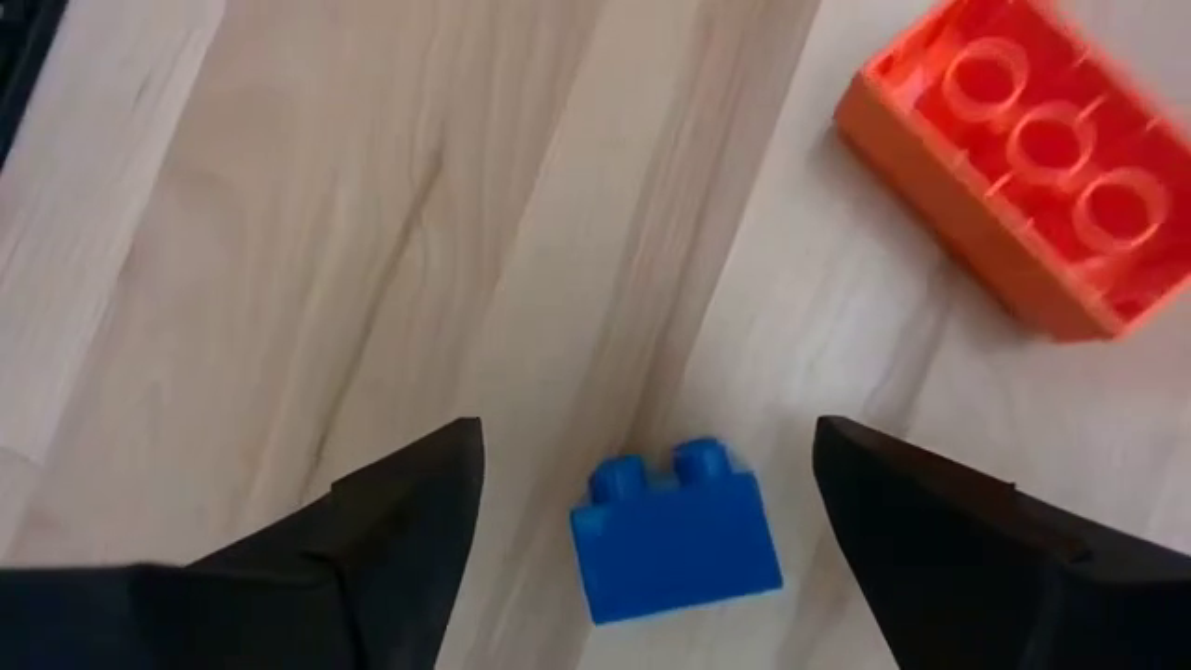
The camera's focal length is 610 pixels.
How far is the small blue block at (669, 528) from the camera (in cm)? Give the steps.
Physical size ≈ 3.1 cm
Edges: (576, 548), (764, 508)
Apparent size = √((764 - 576)² + (548 - 508)²) = 192 px
Distance from the camera = focal length × physical size / apparent size = 610 × 3.1 / 192 = 9.8 cm
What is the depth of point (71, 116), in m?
0.155
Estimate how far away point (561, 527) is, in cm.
13.1
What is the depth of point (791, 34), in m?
0.134
